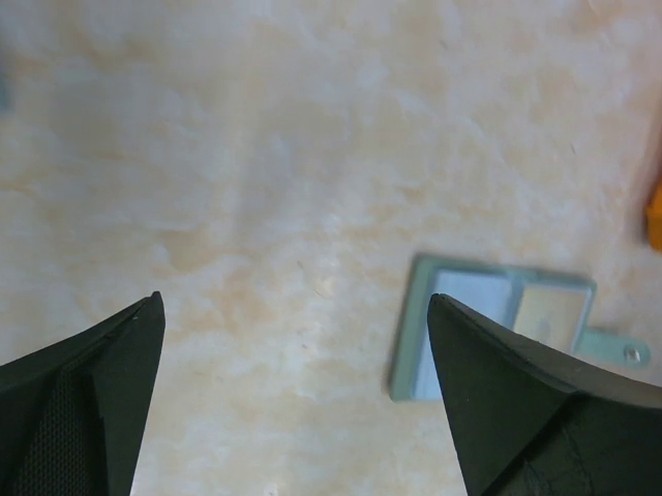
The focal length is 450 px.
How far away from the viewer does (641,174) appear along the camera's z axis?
0.363 m

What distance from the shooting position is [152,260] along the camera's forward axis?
0.821ft

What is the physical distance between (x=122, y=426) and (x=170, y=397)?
0.177m

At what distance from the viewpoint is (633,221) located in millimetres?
371

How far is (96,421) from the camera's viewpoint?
3.67 inches

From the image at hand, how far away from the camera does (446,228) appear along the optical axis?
31.3 cm

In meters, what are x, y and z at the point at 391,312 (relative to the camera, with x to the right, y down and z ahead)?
(0.041, 0.045, 0.312)

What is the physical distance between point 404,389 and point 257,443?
0.360ft

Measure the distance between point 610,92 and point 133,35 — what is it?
1.065 feet

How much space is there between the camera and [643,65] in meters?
0.342

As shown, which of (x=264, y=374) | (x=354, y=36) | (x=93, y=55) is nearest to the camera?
(x=93, y=55)

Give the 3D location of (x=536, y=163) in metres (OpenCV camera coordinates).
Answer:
(0.145, -0.060, 0.327)

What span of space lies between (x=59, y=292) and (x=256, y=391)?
13.4 cm

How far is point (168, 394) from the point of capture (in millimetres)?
270

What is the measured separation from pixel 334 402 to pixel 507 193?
19.0 centimetres

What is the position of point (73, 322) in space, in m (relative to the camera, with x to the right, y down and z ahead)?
(-0.146, 0.043, 0.242)

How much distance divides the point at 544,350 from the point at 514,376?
0.012m

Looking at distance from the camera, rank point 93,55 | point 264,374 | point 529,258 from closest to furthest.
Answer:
point 93,55
point 264,374
point 529,258

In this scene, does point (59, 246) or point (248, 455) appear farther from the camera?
point (248, 455)

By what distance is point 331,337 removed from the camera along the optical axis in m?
0.300

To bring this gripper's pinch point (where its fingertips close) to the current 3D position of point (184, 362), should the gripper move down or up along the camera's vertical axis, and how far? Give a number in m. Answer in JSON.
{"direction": "down", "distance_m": 0.051}

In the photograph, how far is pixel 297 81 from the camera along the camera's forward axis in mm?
258

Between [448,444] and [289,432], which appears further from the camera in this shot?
[448,444]

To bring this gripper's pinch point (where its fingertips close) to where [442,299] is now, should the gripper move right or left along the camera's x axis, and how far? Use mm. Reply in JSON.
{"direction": "right", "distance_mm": 46}

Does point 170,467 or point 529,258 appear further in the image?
point 529,258

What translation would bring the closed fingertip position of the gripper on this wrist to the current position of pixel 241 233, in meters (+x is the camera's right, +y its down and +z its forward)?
(-0.042, -0.028, 0.116)

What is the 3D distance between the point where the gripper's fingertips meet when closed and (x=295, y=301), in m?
0.138
